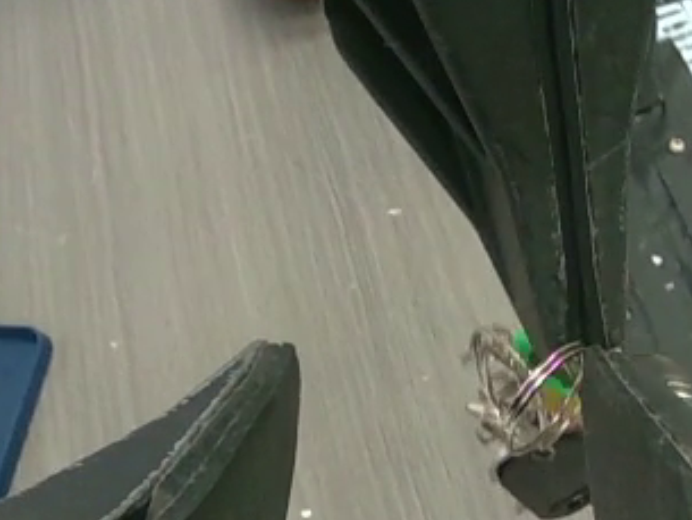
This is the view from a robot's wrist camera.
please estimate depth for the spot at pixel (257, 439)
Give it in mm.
118
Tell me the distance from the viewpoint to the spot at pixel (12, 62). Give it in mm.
725
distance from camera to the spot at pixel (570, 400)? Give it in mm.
150
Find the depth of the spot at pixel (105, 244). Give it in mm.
615
